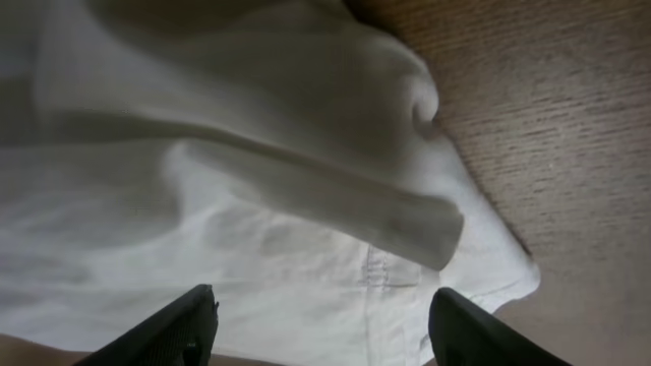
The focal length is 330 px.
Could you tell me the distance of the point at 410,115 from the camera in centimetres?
10.3

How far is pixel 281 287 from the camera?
14.5cm

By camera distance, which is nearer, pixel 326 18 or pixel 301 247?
pixel 326 18

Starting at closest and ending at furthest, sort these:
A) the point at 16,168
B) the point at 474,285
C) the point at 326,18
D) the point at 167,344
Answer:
the point at 167,344 → the point at 326,18 → the point at 16,168 → the point at 474,285

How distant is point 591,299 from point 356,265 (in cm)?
12.0

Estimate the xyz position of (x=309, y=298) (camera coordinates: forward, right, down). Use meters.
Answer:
(0.150, -0.006, 0.053)

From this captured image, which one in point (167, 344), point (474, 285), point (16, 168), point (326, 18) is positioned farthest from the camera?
point (474, 285)

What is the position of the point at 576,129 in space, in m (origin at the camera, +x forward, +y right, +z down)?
(0.112, 0.087, -0.018)

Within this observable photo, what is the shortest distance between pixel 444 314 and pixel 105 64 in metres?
0.123

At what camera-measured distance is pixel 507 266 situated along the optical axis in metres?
0.140

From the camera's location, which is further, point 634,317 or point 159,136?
point 634,317

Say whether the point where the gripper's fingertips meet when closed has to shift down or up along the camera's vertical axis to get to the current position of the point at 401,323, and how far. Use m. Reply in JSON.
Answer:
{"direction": "down", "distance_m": 0.034}

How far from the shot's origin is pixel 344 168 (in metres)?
0.111

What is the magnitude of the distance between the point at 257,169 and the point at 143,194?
0.139 feet

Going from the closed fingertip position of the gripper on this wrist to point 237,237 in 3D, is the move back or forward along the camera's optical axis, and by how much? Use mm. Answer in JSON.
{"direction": "forward", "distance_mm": 33}

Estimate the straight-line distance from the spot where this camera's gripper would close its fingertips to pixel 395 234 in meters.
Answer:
0.037

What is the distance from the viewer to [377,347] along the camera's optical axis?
173 millimetres

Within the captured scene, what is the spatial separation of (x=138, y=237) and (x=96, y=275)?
0.097ft

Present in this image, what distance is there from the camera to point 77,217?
0.391ft

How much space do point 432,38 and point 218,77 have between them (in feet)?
0.218

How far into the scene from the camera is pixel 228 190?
0.116m

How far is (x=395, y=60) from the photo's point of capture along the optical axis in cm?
9.7

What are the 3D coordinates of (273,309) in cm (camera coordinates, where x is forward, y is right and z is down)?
(15.9, -2.4, 6.2)

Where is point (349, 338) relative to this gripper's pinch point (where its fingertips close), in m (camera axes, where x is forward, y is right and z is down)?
(0.076, 0.014, 0.046)

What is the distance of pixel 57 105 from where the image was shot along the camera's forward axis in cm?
10.9

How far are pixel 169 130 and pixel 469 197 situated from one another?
10.7 cm

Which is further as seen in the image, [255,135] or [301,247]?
[301,247]
